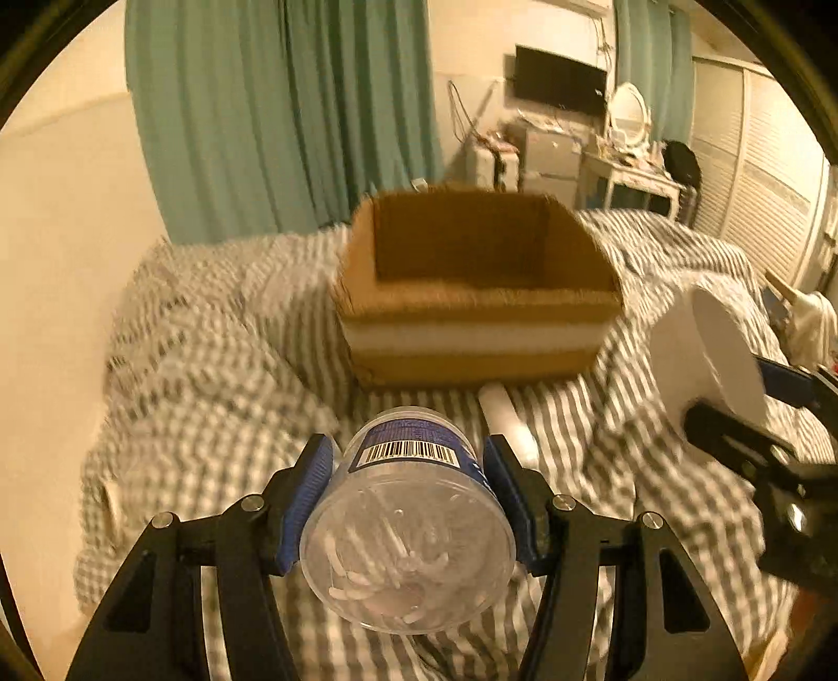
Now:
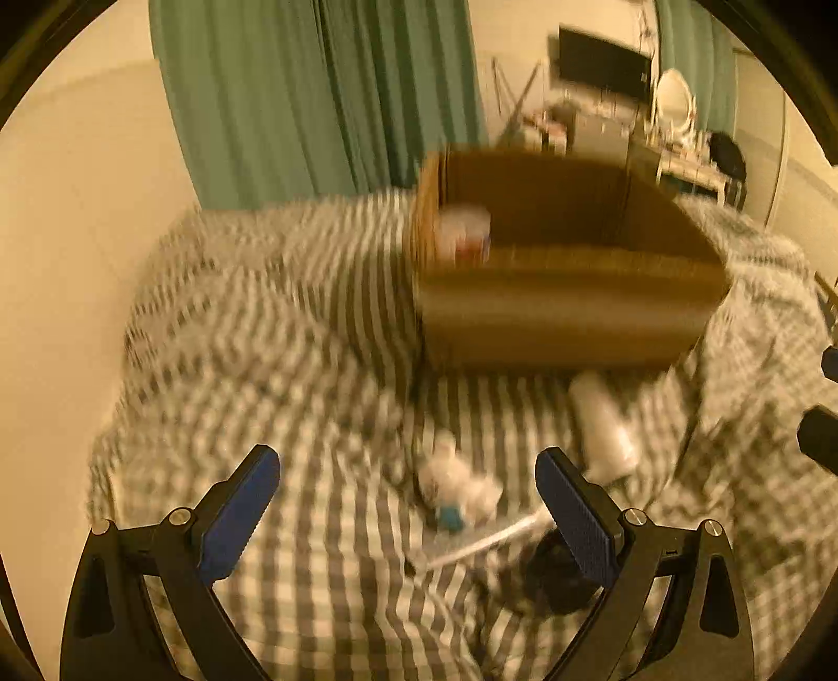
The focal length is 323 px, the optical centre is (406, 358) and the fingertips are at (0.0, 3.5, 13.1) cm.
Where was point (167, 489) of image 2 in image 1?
[161, 484]
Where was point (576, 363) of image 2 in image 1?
[486, 378]
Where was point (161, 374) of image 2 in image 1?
[148, 397]
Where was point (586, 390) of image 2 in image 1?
[492, 400]
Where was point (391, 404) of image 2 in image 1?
[328, 415]
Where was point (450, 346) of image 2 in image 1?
[372, 370]
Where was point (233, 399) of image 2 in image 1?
[208, 415]
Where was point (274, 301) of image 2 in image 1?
[236, 333]
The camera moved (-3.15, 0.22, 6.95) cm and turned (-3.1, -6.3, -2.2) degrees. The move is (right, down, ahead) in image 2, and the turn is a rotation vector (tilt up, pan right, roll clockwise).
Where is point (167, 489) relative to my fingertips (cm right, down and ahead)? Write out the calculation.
In image 1: (161, 484)
Lens distortion: too large to triangulate
Depth by eye ~ 14.6 cm
Right of the camera ~ -14.7 cm
Down from the camera ~ 8.1 cm
Offset = (right, down, depth) - fingertips = (-14.7, 8.1, 14.6) - (0.0, 3.5, 13.1) = (-14.7, 4.6, 1.5) cm
Would the fingertips close on that exact spot? no
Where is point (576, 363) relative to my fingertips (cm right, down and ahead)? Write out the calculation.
In image 1: (486, 378)
Lens distortion: too large to triangulate
Depth by eye ~ 25.3 cm
Right of the camera ~ 14.9 cm
Down from the camera ~ 0.5 cm
Offset = (right, down, depth) - fingertips = (14.9, 0.5, 25.3) - (0.0, 3.5, 13.1) = (14.9, -3.0, 12.2) cm
Would the fingertips close on that exact spot? no
